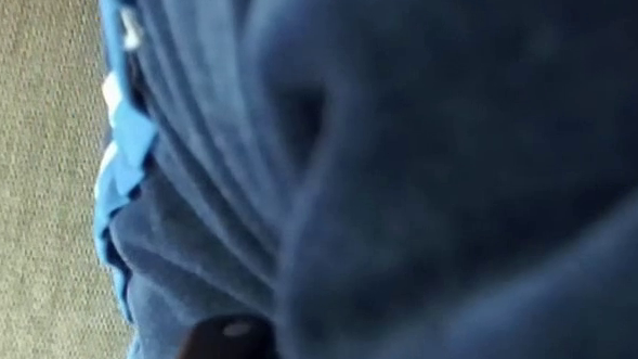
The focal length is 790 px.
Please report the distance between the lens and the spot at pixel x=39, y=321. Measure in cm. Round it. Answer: Somewhere near 54 cm.
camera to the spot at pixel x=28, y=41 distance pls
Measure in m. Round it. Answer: Its depth is about 0.58 m.
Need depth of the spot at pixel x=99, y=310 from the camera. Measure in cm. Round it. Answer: I'd say 54 cm.
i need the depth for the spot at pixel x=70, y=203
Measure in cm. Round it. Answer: Depth: 55 cm.
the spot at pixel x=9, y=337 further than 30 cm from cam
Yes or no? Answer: Yes
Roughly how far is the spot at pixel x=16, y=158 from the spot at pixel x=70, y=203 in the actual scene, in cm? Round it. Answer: Roughly 5 cm in a straight line.
